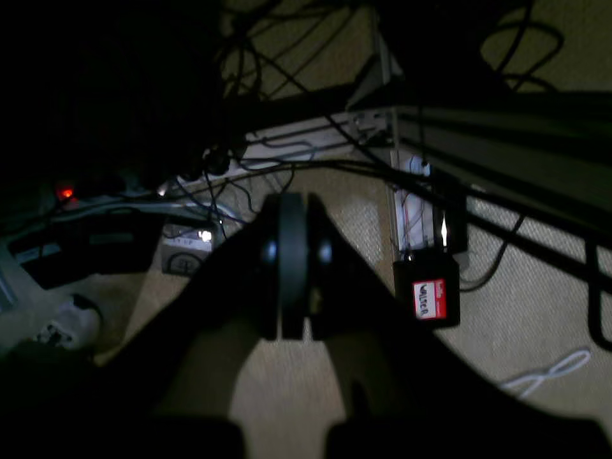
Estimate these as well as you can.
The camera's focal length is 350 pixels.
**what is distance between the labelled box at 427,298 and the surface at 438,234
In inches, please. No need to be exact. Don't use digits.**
Four inches.

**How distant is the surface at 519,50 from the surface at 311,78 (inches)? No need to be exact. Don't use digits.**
Fourteen inches.

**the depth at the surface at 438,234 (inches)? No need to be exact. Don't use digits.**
Twenty-three inches.

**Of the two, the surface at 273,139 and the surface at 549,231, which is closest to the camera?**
The surface at 273,139.

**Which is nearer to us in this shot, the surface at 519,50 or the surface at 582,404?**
The surface at 519,50.

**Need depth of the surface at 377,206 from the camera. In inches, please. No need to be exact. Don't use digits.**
Twenty-four inches.

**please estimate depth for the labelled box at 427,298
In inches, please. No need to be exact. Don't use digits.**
Twenty-three inches.

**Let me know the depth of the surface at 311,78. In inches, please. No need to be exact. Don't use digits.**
Twenty-one inches.

